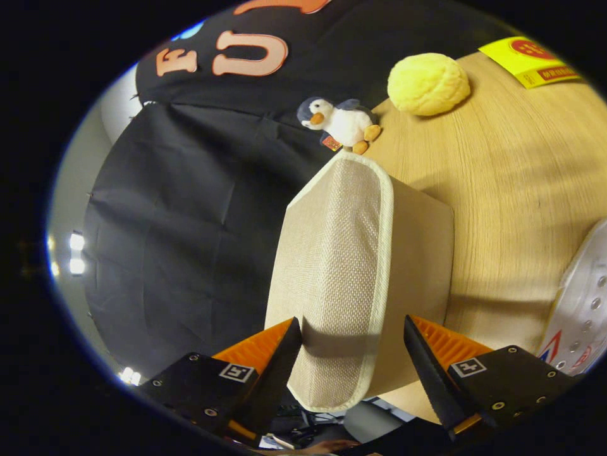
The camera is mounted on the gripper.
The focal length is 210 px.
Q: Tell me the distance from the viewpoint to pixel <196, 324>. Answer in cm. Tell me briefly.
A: About 78.2cm from the camera.
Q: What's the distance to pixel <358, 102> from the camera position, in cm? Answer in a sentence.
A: Its depth is about 40.9cm.
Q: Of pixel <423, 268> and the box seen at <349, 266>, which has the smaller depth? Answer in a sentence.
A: The box seen at <349, 266> sits closer.
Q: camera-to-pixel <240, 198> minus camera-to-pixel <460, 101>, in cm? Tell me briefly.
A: About 67.1cm further away.
